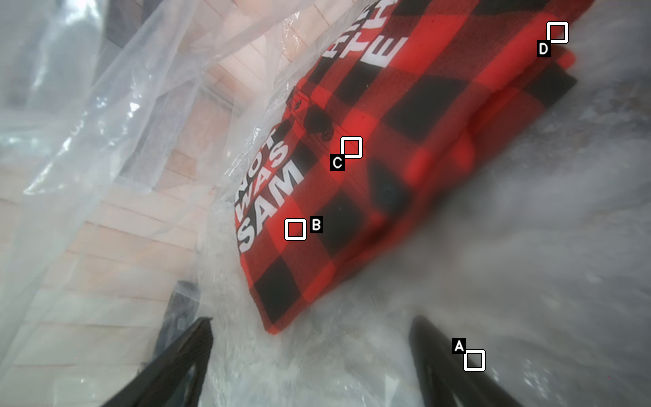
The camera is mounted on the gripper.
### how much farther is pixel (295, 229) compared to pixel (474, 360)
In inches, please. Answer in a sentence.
It's 2.7 in deeper.

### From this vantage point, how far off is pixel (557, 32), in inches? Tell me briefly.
About 4.4 in from the camera.

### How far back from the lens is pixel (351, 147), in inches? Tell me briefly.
Roughly 6.8 in from the viewpoint.

